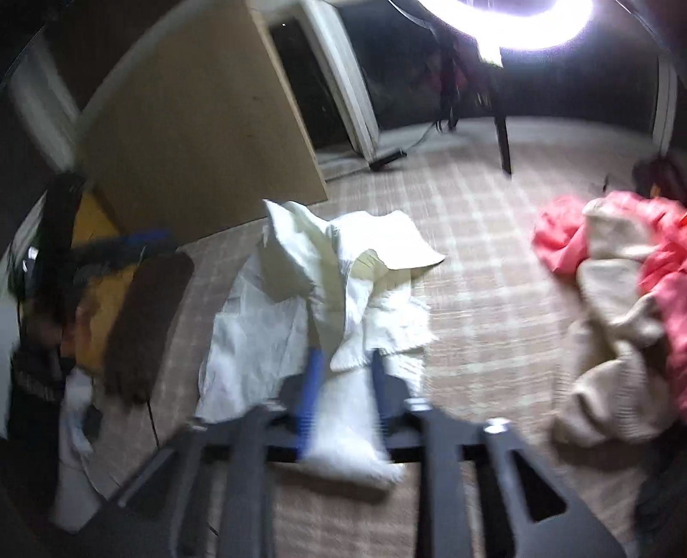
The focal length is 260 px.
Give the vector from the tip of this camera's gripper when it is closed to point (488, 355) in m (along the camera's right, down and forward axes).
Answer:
(0.143, 0.032, 0.099)

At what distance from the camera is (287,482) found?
0.216 m

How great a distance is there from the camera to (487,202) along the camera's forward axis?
0.330m

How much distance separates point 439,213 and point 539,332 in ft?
0.690

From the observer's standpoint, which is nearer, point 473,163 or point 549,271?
point 549,271

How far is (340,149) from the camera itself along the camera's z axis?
519 mm

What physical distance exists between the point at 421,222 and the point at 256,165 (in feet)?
0.921

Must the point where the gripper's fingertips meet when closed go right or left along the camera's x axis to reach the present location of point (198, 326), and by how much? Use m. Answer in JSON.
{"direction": "left", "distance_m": 0.239}

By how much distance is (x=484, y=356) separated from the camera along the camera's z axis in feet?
0.752

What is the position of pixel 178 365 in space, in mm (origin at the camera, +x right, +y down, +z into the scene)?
(-266, 128, 354)

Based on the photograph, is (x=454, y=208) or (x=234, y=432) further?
(x=454, y=208)

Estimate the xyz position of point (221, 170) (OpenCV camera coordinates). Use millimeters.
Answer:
(-215, -204, 400)

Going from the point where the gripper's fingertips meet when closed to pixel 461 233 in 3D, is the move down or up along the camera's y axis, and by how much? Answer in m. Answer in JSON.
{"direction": "up", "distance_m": 0.105}

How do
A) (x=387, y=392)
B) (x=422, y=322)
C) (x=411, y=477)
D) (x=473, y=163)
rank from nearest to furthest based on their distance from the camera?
(x=387, y=392) < (x=411, y=477) < (x=422, y=322) < (x=473, y=163)

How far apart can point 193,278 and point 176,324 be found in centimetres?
10.2

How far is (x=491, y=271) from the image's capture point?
274mm

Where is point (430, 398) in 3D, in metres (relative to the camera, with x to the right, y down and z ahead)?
(0.082, 0.107, 0.226)

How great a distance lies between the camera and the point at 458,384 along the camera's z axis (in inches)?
8.83

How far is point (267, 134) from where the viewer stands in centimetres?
34.8

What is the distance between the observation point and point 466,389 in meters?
0.219

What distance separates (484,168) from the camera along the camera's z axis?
36.9cm

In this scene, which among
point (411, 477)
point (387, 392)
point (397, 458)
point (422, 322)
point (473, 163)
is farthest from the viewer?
point (473, 163)

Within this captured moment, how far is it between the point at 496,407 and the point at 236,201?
508 millimetres

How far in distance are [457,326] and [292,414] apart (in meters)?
0.228

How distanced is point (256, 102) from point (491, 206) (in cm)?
37.6

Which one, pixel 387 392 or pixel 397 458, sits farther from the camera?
pixel 387 392

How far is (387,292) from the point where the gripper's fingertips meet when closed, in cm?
17.9
